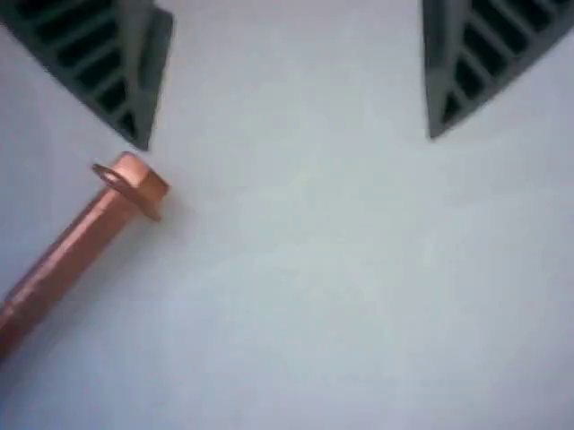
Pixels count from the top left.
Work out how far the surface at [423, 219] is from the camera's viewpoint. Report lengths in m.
0.229
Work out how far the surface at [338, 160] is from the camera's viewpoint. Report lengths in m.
0.217
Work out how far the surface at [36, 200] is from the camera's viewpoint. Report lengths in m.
0.228
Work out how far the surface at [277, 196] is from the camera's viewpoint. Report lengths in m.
0.225
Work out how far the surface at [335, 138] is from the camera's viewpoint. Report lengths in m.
0.213
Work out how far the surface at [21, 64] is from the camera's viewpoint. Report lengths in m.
0.201
